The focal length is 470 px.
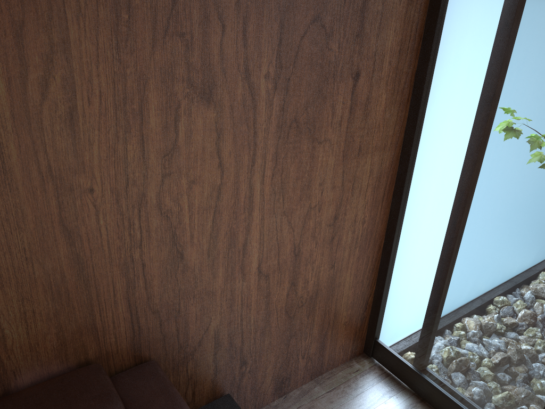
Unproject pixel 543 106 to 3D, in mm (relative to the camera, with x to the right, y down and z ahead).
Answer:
(737, -282, 1320)

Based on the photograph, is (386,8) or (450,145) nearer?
(386,8)

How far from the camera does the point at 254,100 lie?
126 cm

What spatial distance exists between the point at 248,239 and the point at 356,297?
27.3 inches

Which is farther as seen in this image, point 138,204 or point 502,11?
point 502,11

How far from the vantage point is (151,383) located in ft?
4.24

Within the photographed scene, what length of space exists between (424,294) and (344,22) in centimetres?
104

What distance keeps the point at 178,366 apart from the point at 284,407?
571 millimetres

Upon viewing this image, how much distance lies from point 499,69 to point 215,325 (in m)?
1.16

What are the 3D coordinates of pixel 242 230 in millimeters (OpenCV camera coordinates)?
(-111, 71, 1410)

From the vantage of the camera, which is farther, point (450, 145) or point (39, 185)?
point (450, 145)

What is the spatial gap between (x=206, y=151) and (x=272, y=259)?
0.47m

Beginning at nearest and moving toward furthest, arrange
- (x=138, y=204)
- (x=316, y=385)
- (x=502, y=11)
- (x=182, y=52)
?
(x=182, y=52) → (x=138, y=204) → (x=502, y=11) → (x=316, y=385)

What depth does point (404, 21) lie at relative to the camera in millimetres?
1484

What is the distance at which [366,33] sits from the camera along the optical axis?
4.61ft

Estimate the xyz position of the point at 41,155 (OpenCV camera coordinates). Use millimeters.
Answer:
(-499, -107, 985)

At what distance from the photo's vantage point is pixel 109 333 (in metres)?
1.26

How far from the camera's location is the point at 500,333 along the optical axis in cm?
158

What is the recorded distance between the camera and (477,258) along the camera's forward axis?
1.59m

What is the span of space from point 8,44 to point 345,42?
34.3 inches

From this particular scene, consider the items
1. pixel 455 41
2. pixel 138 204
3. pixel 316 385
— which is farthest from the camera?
pixel 316 385

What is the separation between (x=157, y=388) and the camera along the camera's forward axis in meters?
1.28

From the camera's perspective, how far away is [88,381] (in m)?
1.17
